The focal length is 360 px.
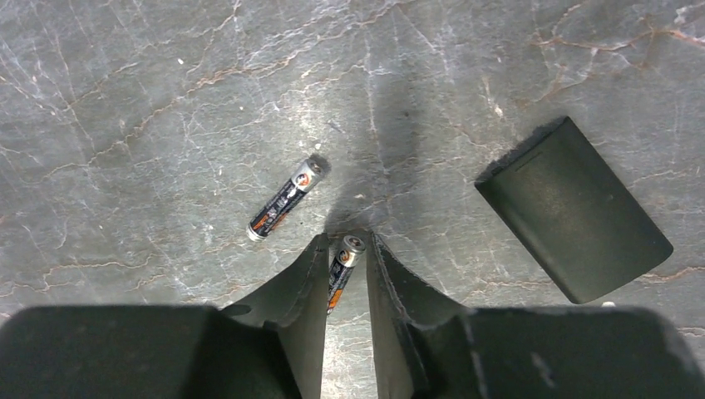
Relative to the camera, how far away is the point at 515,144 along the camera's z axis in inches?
5.17

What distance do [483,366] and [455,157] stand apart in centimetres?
11.3

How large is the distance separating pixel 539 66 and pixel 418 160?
0.051 m

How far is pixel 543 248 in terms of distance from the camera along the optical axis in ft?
0.446

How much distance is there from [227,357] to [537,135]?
12.9 centimetres

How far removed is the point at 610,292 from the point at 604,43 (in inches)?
3.77

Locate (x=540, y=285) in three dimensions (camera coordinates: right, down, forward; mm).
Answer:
(79, 35, 148)

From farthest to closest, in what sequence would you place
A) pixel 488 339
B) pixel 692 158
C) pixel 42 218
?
pixel 42 218 > pixel 692 158 > pixel 488 339

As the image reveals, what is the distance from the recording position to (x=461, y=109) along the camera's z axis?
0.427 ft

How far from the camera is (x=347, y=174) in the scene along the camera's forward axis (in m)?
0.145

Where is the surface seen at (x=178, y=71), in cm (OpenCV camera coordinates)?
(-6.8, -5.1, 14.1)

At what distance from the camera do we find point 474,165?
13.6 centimetres

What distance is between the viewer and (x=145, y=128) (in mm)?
151

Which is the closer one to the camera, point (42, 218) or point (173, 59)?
point (173, 59)

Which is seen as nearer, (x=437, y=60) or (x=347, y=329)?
(x=437, y=60)

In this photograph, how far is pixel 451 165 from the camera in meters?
0.137

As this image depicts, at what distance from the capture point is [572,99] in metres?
0.124
